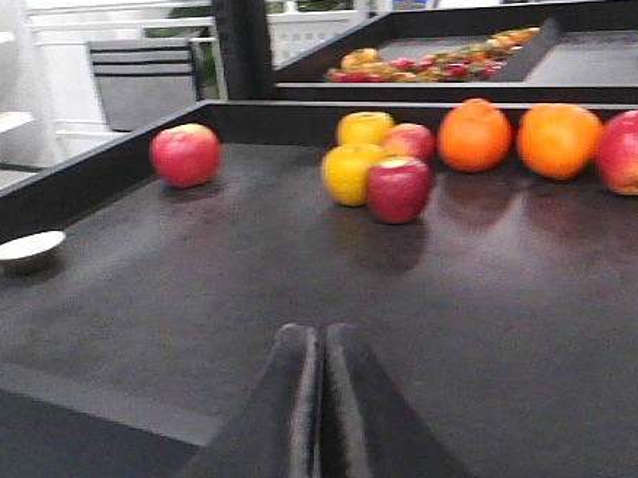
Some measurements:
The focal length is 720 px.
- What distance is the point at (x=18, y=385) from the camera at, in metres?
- The depth is 0.49 m.
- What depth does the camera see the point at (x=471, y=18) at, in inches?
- About 68 in.
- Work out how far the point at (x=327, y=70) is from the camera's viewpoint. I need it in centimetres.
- It's about 155 cm away.
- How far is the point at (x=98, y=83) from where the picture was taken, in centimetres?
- Close to 228 cm.
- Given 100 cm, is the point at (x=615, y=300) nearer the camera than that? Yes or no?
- Yes.
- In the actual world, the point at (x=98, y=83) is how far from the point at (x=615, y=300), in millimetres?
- About 1981 mm apart.
